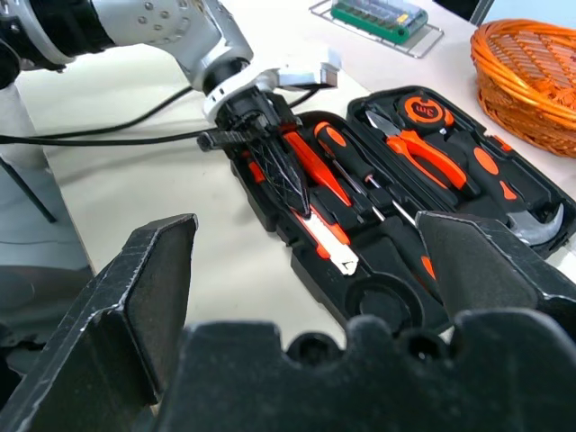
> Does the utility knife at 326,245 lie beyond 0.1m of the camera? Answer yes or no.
yes
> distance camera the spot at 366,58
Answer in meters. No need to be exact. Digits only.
0.53
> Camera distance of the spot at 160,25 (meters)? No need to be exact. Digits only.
0.26
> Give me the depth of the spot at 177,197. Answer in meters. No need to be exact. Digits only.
0.31
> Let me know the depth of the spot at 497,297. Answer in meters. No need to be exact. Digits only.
0.07
